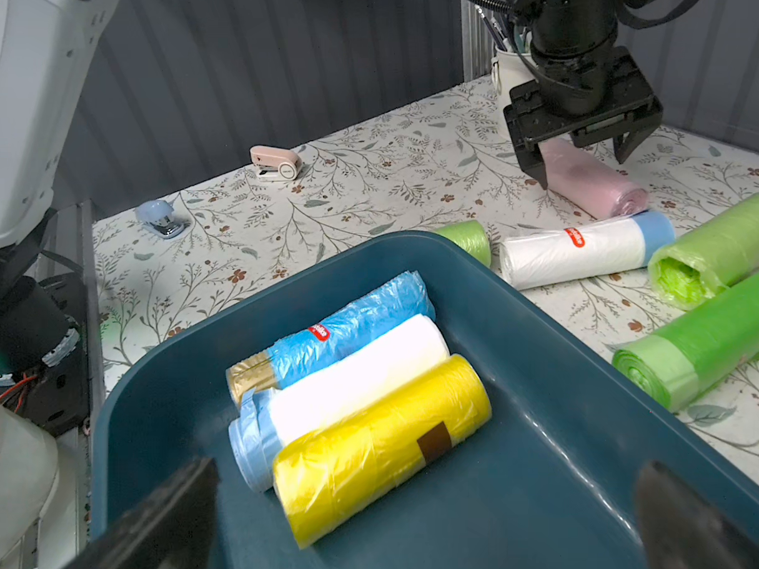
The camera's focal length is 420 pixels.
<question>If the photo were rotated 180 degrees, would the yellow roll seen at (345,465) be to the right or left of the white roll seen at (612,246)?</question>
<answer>Right</answer>
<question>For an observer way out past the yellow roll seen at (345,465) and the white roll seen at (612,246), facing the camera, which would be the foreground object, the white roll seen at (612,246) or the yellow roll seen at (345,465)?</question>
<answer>The white roll</answer>
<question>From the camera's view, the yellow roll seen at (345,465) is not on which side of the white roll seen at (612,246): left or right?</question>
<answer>Right</answer>
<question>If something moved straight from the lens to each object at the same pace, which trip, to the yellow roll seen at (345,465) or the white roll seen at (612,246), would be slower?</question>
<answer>The white roll</answer>
